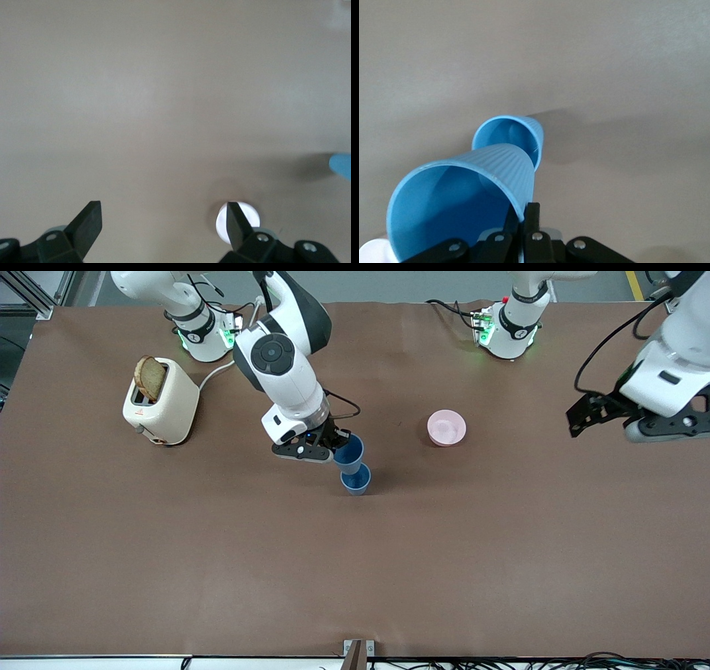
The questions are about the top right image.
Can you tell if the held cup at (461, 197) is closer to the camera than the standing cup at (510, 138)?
yes
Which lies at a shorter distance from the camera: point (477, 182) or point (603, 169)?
point (477, 182)
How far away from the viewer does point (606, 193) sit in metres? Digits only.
0.397
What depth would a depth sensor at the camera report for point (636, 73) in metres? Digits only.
0.356
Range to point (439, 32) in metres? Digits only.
0.405
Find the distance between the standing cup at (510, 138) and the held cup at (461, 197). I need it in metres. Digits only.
0.184
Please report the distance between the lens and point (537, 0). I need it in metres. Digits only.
0.366
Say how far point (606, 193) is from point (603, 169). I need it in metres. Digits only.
0.039
